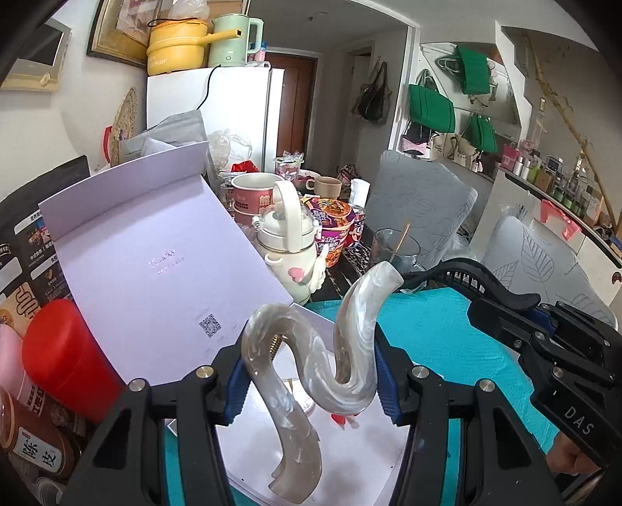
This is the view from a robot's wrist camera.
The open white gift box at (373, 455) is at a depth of 7.8 inches.
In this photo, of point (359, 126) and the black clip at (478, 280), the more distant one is point (359, 126).
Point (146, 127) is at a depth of 24.3 inches.
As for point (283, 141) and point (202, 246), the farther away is point (283, 141).
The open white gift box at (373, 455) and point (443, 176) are 31.6 inches apart.
